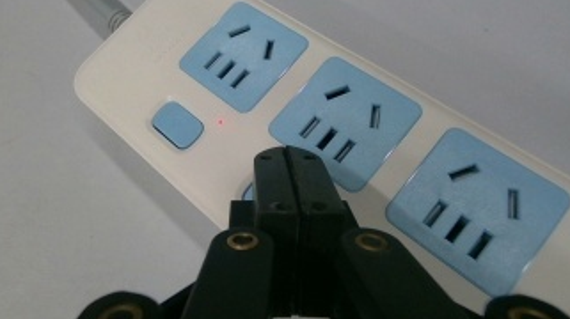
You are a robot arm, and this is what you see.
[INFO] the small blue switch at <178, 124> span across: 0.010 meters
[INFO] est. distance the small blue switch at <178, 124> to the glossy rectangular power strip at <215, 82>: 0.019 meters
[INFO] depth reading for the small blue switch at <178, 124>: 0.127 meters
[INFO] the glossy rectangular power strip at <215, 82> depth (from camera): 0.129 meters
